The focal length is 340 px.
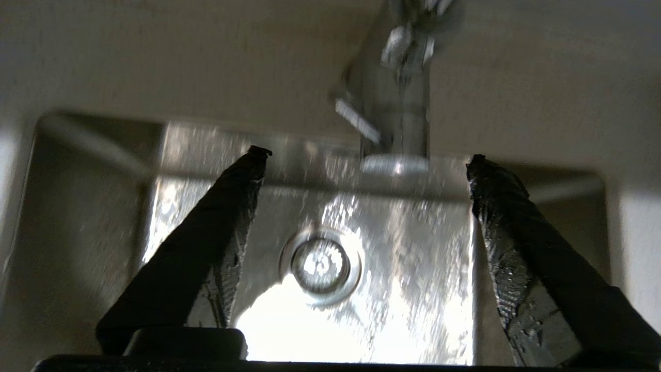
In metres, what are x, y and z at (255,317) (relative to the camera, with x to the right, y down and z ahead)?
(-0.100, 0.165, 0.450)

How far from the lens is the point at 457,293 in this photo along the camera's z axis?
1.617ft

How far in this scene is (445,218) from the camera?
50.3 centimetres

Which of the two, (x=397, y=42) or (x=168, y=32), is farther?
(x=168, y=32)

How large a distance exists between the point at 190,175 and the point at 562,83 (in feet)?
1.390

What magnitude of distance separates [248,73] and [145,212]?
0.252 m

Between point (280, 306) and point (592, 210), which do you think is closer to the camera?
point (592, 210)

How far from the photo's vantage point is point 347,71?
0.921 feet

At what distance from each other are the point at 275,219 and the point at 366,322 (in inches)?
7.45

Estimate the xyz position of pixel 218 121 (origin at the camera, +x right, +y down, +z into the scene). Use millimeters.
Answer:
(-88, -56, 267)

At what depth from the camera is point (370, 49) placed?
8.15 inches

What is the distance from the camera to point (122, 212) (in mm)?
384

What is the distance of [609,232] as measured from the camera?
32.5 centimetres

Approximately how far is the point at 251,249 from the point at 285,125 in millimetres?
233

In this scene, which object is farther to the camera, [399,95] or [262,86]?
[262,86]

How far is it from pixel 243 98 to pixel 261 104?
0.58 inches

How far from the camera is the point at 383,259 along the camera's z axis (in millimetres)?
483

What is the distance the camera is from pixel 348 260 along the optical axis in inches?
18.72

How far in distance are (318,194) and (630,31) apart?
0.355 metres

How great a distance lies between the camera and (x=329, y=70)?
11.00 inches

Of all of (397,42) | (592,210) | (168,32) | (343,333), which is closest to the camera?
(397,42)

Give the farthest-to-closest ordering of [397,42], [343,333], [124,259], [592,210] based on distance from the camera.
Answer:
[343,333]
[124,259]
[592,210]
[397,42]

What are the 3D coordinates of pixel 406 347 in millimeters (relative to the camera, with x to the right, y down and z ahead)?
(105, 216, 473)
